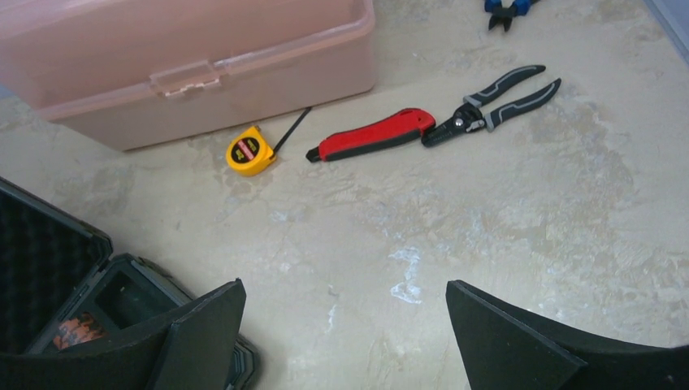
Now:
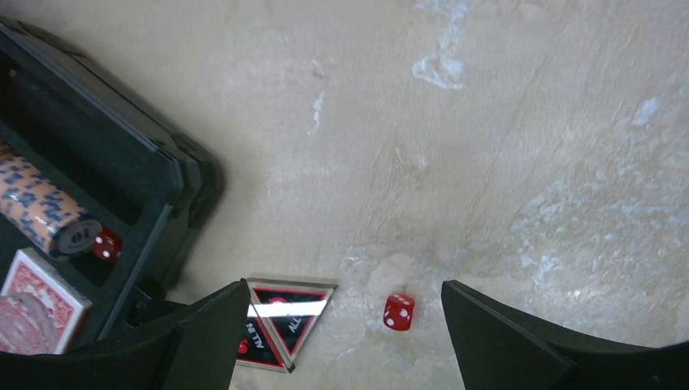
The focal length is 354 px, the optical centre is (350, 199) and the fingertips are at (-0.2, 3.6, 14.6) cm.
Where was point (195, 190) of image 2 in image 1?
[248, 374]
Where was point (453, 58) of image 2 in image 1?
[414, 285]
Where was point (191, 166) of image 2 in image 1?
[248, 356]
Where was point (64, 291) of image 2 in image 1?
out of view
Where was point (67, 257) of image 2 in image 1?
out of view
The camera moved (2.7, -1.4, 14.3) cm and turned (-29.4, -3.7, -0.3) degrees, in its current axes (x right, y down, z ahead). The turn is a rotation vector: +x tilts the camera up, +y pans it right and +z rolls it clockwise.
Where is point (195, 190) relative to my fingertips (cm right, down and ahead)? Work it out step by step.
Match in image 1: (248, 374)
Lens distortion: small
With the camera's turn undone = (248, 374) rotated by (29.4, 3.7, 0.3) degrees = (281, 178)
Shift in x = 281 − 195 = 86 px
Pixels from centre = 281 − 350 = -69 px
Depth = (focal length × move right − pixels from centre × move ahead) / shift = (354 × 2.7 − (-69) × 14.3) / 86 = (955.8 − (-986.7)) / 86 = 1942.5 / 86 = 22.6 cm
Right of the camera = (x − centre x) × depth / focal length = (195 − 350) × 22.6 / 354 = -9.9 cm
Down from the camera = (y − centre y) × depth / focal length = (190 − 199) × 22.6 / 354 = -0.6 cm
From the fingertips = (right, down, depth) − fingertips = (-9.9, -0.6, 22.6) − (-0.2, 3.6, 14.6) = (-9.7, -4.2, 8.0) cm
Between the fingers? no
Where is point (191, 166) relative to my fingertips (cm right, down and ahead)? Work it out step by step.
Match in image 1: (248, 356)
Lens distortion: small
With the camera's turn undone = (248, 356) rotated by (29.4, 3.7, 0.3) degrees = (280, 164)
Shift in x = 280 − 191 = 89 px
Pixels from centre = 280 − 350 = -70 px
Depth = (focal length × move right − pixels from centre × move ahead) / shift = (354 × 2.7 − (-70) × 14.3) / 89 = (955.8 − (-1001)) / 89 = 1956.8 / 89 = 22.0 cm
Right of the camera = (x − centre x) × depth / focal length = (191 − 350) × 22.0 / 354 = -9.9 cm
Down from the camera = (y − centre y) × depth / focal length = (166 − 199) × 22.0 / 354 = -2.1 cm
From the fingertips = (right, down, depth) − fingertips = (-9.9, -2.1, 22.0) − (-0.2, 3.6, 14.6) = (-9.7, -5.7, 7.4) cm
Between the fingers? no
